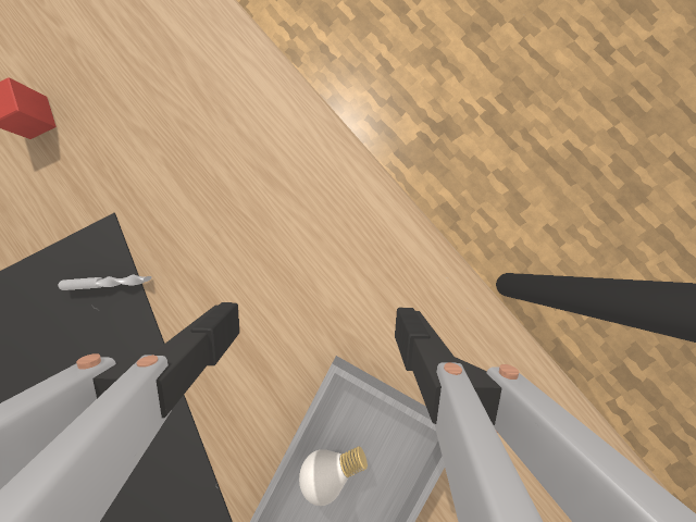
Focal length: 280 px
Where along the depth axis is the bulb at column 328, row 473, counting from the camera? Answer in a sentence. Along the camera's viewing axis, the bulb at column 328, row 473 is 177mm out.
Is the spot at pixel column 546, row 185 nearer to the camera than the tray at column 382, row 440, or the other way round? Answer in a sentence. Between the tray at column 382, row 440 and the spot at pixel column 546, row 185, the one more in the foreground is the tray at column 382, row 440.
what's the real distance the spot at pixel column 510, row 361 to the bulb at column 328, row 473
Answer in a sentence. Taking depth into account, the spot at pixel column 510, row 361 and the bulb at column 328, row 473 are 143mm apart.
